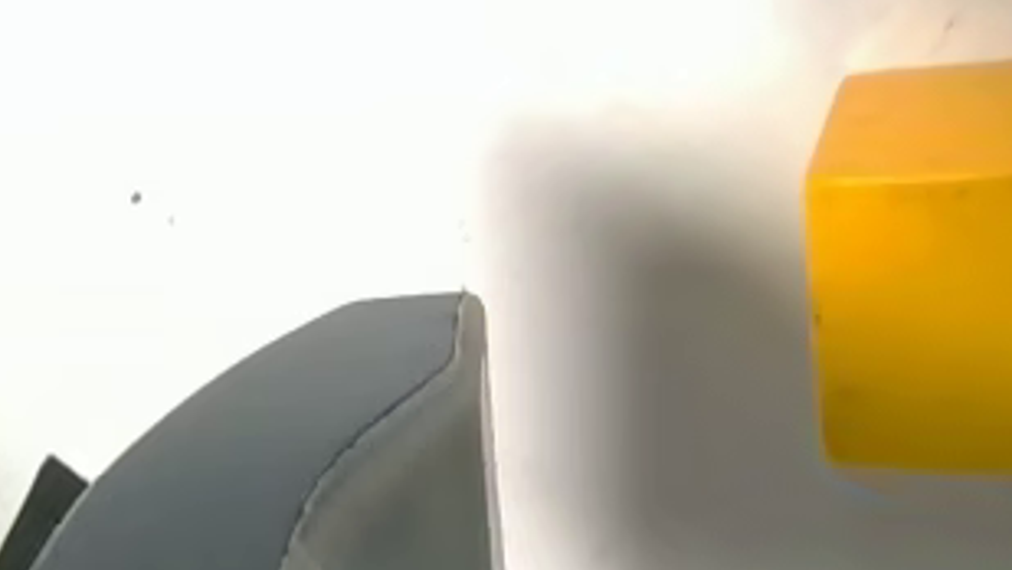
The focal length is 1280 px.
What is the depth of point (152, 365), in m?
0.252
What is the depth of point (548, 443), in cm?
22.8
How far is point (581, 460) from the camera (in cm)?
22.7
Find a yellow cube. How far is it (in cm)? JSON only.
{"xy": [997, 257], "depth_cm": 14.3}
